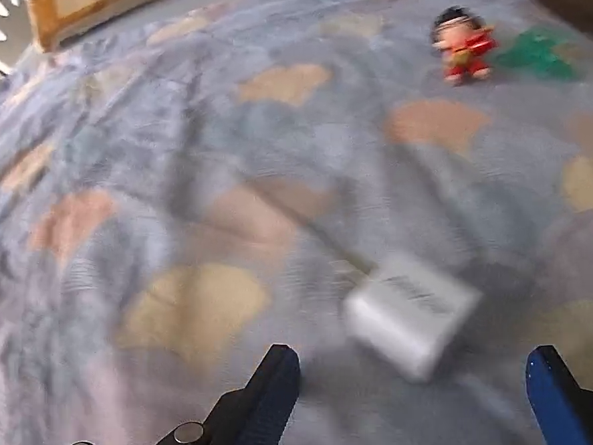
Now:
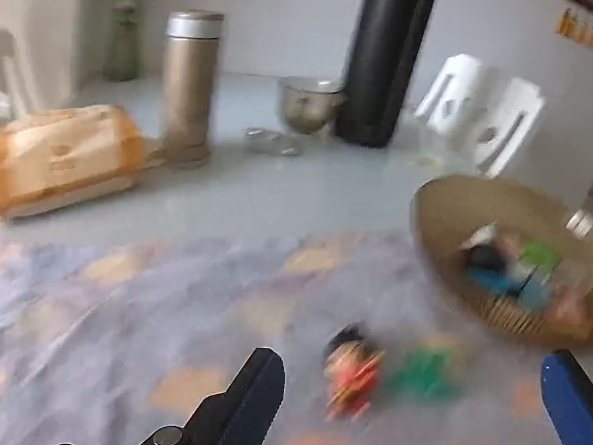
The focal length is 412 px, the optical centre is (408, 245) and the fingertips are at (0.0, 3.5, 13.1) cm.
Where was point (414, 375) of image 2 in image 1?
[529, 51]
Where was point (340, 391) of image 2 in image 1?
[456, 53]
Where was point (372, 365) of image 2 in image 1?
[485, 34]
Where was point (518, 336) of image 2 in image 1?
out of view
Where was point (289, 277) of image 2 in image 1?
out of view
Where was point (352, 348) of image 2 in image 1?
[460, 22]
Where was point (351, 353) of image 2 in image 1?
[460, 25]
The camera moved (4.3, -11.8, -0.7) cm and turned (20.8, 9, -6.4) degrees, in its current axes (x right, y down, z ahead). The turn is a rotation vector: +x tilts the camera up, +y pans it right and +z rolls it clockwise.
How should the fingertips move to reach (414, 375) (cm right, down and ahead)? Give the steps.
In image 1: (529, 51)
Lens distortion: too large to triangulate
Depth ≈ 29.0 cm
Right of the camera ≈ 0.4 cm
Down from the camera ≈ 9.4 cm
From the fingertips = (right, down, depth) − fingertips = (0.4, 9.4, 29.0) − (0.0, 3.5, 13.1) = (0.4, 5.9, 15.9) cm
Between the fingers? no
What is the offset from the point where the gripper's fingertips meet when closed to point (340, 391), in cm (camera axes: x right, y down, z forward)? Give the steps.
In image 1: (456, 53)
Lens distortion: too large to triangulate
Depth ≈ 25.4 cm
Right of the camera ≈ -4.4 cm
Down from the camera ≈ 9.5 cm
From the fingertips = (right, down, depth) − fingertips = (-4.4, 9.5, 25.4) − (0.0, 3.5, 13.1) = (-4.4, 6.0, 12.3) cm
Between the fingers? no
